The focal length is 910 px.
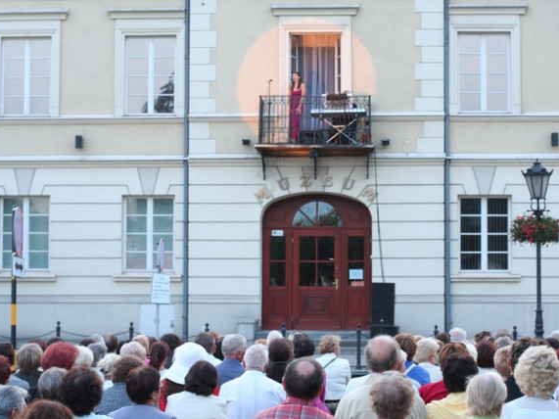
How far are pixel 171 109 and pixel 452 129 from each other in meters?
6.97

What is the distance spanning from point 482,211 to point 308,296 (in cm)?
474

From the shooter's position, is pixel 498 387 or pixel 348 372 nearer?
pixel 498 387

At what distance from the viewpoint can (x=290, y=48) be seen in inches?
885

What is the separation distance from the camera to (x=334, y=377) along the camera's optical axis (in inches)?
378

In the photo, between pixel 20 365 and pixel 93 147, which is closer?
pixel 20 365

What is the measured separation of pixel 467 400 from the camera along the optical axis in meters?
6.46

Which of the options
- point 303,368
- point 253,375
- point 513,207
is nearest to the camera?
point 303,368

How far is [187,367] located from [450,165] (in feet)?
47.0

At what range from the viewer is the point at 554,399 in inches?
265

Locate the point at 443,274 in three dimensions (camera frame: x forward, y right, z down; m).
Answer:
(21.90, 3.96, 1.57)

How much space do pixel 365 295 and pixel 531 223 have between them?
5.97m

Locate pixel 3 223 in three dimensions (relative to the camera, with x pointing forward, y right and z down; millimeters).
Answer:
(23045, -6964, 358)

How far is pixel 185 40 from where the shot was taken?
2257cm

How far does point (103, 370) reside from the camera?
378 inches

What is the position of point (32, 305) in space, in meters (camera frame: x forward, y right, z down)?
(22.60, -6.10, 2.39)

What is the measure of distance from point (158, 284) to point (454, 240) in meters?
8.20

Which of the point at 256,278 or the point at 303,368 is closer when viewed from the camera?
the point at 303,368

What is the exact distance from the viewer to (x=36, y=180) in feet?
74.6

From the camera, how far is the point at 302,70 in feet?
75.1

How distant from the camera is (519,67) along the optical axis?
2209 centimetres

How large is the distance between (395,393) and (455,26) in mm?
17628

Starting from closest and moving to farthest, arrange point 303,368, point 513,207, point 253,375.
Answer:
point 303,368, point 253,375, point 513,207
